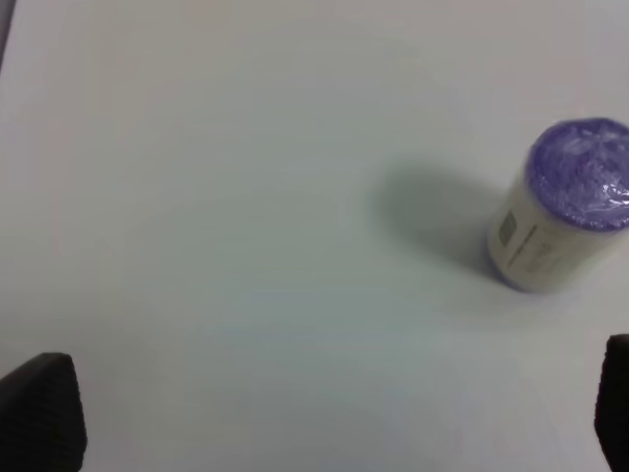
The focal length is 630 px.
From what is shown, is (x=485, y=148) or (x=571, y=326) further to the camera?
(x=485, y=148)

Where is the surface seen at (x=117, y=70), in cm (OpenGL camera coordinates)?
(-14.8, 12.4, -48.4)

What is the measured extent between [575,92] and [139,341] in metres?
0.345

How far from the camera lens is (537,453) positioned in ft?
1.212

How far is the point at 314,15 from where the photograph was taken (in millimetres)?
495

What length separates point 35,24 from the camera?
50.5 cm

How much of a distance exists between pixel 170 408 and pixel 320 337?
101 millimetres

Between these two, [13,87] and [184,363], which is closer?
[184,363]

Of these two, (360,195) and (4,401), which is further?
(360,195)

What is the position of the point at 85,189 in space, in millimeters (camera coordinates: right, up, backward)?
(-160, 32, -448)

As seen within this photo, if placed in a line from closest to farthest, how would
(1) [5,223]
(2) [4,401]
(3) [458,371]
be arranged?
(2) [4,401] < (3) [458,371] < (1) [5,223]

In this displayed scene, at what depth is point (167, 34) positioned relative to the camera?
0.495 metres

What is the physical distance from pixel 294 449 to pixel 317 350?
0.060 m

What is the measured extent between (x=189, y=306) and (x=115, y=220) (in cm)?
8.2

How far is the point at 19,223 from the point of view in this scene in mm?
441

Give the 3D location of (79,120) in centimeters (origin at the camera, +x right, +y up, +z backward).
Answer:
(-17.1, 8.4, -46.9)

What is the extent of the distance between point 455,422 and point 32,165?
33.5 centimetres

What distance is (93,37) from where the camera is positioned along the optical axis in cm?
49.8

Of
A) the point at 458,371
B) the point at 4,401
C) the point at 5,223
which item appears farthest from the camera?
the point at 5,223

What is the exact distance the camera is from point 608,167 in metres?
0.308

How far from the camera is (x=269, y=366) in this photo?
396 mm

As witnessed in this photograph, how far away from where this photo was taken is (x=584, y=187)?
12.02 inches

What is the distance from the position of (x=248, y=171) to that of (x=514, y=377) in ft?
0.724
